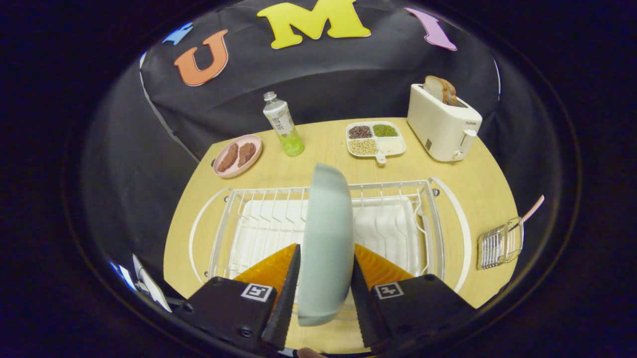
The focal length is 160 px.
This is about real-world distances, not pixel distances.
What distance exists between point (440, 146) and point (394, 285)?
0.399 metres

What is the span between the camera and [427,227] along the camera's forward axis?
259 mm

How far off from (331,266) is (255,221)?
0.995ft

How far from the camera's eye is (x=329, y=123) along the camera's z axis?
1.962 ft

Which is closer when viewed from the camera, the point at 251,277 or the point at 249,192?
the point at 251,277

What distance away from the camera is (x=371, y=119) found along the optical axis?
58.0cm

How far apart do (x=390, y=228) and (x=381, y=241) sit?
36 millimetres

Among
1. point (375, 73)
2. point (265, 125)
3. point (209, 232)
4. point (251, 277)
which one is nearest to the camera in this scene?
point (251, 277)

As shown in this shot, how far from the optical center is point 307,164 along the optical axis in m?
0.448

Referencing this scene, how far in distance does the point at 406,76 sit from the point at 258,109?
2.071 feet

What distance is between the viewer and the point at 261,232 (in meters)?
0.321

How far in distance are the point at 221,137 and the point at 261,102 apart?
0.332 metres

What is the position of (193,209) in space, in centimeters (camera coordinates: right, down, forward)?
(-44.6, 10.5, 40.6)

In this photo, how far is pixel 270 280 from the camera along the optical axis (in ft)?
0.260

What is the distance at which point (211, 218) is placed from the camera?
0.372 meters

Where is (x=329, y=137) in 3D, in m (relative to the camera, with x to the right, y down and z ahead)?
(0.022, -0.178, 0.528)

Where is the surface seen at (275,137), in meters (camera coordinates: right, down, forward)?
(-0.186, -0.204, 0.591)

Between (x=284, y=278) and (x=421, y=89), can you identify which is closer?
(x=284, y=278)

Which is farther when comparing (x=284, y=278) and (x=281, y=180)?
(x=281, y=180)

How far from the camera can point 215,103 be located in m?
0.503

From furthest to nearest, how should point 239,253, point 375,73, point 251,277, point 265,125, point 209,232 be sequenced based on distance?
point 265,125
point 375,73
point 209,232
point 239,253
point 251,277

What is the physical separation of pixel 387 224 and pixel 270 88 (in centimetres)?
65.1

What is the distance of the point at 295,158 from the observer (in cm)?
47.9
